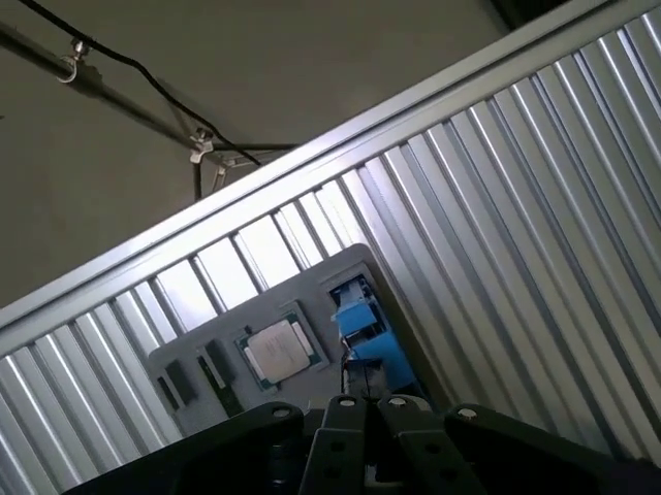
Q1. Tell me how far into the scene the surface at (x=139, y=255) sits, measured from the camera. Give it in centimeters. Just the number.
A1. 34.4

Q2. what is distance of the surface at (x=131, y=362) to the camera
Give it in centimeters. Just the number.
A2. 34.4

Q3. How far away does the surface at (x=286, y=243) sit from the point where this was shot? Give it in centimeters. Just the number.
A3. 34.2

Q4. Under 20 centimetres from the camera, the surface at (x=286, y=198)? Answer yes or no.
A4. no

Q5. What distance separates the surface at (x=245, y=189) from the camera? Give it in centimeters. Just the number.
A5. 34.0

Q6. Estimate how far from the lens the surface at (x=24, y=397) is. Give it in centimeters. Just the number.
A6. 34.7

